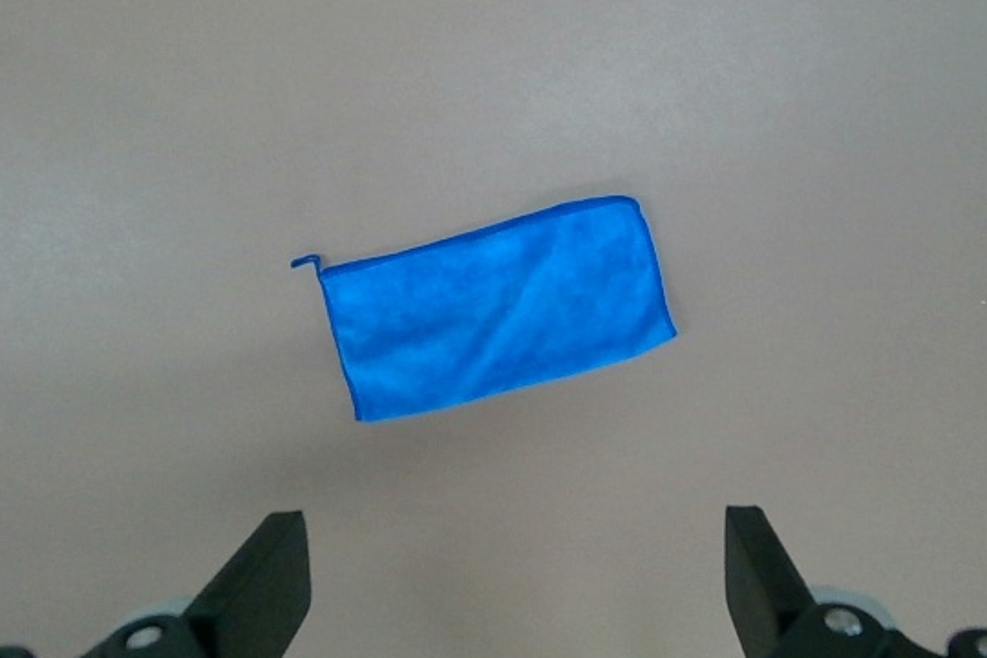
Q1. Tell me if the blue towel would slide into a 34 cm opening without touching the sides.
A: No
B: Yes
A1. B

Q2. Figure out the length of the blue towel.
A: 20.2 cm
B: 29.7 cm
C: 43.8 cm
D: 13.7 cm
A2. B

